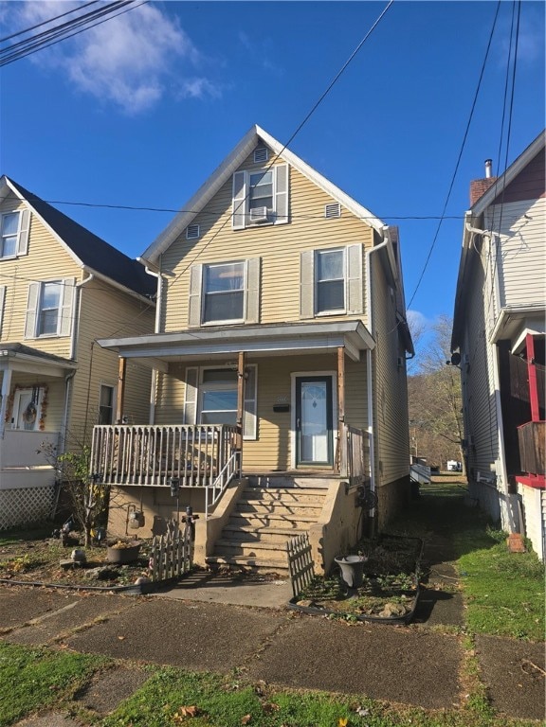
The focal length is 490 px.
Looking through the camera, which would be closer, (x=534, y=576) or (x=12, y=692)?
(x=12, y=692)

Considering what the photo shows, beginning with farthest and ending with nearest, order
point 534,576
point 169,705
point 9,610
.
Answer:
1. point 534,576
2. point 9,610
3. point 169,705

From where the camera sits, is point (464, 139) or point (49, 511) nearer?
point (464, 139)

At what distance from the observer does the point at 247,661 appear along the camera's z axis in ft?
14.6

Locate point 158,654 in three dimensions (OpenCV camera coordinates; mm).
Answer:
(-1062, 2710, 4586)

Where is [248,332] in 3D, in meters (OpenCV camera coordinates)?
(-0.51, -0.65, 10.38)

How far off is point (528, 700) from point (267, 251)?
35.6 feet

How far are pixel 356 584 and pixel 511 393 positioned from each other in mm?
6377

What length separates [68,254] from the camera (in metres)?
15.3

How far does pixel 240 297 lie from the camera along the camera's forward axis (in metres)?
12.9

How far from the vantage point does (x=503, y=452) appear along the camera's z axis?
10625mm

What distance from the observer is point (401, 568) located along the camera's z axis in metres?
7.88

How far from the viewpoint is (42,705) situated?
3654mm

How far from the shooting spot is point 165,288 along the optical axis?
13594 millimetres

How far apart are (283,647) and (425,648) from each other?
136 cm

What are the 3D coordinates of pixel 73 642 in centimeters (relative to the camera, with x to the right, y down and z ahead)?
(-199, 279, 492)

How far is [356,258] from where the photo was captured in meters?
11.9

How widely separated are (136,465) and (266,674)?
22.0ft

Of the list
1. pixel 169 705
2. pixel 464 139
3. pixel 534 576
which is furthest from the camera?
pixel 464 139

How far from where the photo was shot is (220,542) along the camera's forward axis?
8.36 meters

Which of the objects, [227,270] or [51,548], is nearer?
[51,548]

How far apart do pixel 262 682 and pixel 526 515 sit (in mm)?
7425

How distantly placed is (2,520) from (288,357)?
7991 millimetres
